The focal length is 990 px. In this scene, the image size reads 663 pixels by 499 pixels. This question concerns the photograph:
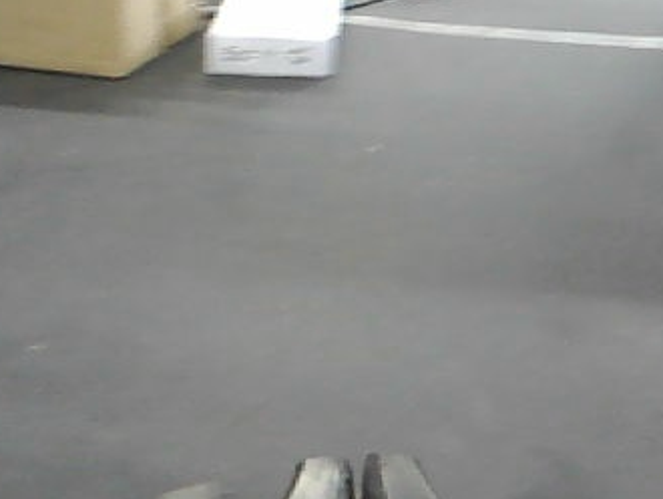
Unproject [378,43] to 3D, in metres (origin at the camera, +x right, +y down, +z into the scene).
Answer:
(0.061, -0.267, 1.290)

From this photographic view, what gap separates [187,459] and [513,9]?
1.121 meters

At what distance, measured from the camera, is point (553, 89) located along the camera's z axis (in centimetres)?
113.7

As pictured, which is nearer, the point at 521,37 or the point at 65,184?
the point at 65,184

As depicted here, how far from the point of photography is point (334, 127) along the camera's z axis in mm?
998

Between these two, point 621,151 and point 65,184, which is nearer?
point 65,184

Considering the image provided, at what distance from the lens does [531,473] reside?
51.9 centimetres

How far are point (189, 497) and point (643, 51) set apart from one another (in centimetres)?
101.6

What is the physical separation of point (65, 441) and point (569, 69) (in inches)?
34.16

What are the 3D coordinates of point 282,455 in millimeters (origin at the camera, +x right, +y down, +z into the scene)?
(-26, 111, 528)

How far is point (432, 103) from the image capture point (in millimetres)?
1080

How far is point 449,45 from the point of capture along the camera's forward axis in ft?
4.265

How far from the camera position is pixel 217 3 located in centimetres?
138.3

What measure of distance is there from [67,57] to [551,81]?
55.3 centimetres

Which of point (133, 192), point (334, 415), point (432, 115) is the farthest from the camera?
point (432, 115)

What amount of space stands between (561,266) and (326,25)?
1.775ft

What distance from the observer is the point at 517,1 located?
1.536 m

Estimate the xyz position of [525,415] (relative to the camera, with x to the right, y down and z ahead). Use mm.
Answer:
(111, 96, 565)

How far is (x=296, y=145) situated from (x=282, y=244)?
0.697ft

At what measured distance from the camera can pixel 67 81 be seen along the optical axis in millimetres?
1102

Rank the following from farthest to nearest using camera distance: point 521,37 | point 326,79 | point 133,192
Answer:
point 521,37 > point 326,79 > point 133,192

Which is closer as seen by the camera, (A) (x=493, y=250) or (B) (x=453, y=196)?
(A) (x=493, y=250)

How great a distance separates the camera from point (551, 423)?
1.836ft
